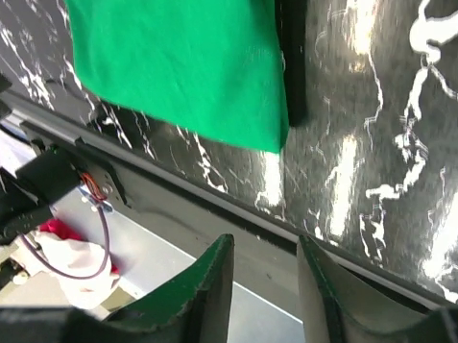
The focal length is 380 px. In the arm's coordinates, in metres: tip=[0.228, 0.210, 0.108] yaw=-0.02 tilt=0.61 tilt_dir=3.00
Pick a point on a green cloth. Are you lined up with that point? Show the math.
Green cloth: pixel (176, 38)
Where the gripper would land, going straight down: (369, 119)
Gap right in the image ≈ -0.108 m
Gap up in the image ≈ 0.032 m
Image right, in the arm's axes = (cos(yaw), sin(yaw)) = (cos(-0.02), sin(-0.02)) = (1.000, -0.020)
Image up, in the arm's axes = (-sin(yaw), cos(yaw)) = (0.020, 1.000)
Move = gap right * image right + gap up * image up = -0.108 * (1.000, -0.020) + 0.032 * (0.020, 1.000) = (-0.107, 0.034) m
Target = tip + move = (0.228, 0.210) + (-0.107, 0.034) = (0.121, 0.244) m
Length of the move = sqrt((-0.107)^2 + 0.034^2) = 0.112 m
Lined up (within 0.02 m)? 0.112 >= 0.02, so no
